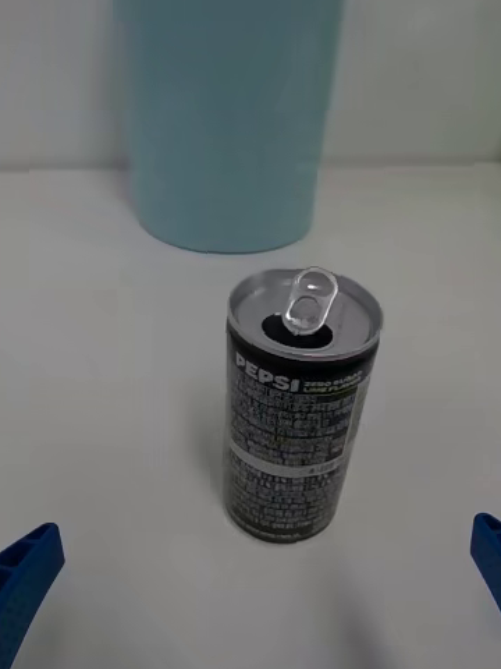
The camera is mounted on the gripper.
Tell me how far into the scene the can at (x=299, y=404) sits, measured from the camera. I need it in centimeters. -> It's about 17 cm away.
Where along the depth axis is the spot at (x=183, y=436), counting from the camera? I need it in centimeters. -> Around 26 cm.
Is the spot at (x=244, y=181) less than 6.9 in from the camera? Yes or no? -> No.
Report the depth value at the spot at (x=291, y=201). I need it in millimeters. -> I'd say 412 mm.
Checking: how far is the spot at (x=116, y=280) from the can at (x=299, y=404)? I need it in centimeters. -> 24 cm or so.
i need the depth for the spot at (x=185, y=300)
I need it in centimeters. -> About 36 cm.
